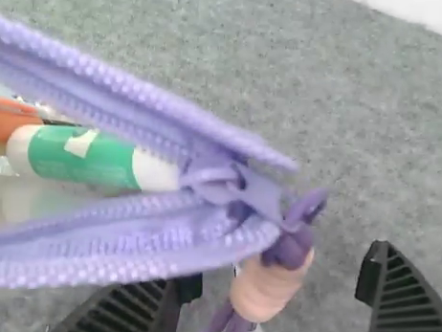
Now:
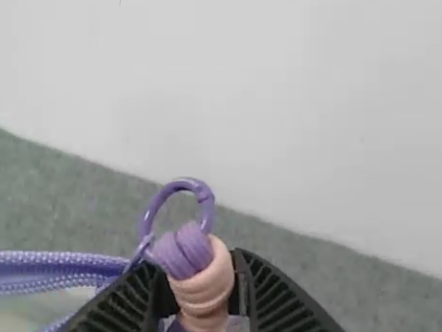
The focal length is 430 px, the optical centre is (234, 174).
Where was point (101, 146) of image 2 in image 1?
out of view
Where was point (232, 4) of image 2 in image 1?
out of view
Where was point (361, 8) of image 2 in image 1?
out of view
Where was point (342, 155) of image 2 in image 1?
out of view
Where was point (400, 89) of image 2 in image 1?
out of view
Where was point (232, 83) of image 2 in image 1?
out of view
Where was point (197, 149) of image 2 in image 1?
out of view
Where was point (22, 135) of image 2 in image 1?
out of view
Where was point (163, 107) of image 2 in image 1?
out of view
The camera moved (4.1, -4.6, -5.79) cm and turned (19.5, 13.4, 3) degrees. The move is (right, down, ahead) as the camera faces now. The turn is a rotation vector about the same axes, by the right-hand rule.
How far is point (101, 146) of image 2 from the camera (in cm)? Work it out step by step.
Match in image 1: out of view, so can't triangulate
Depth by eye ≈ 49.0 cm
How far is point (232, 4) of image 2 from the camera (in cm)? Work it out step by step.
Match in image 1: out of view, so can't triangulate
Depth by eye ≈ 39.4 cm
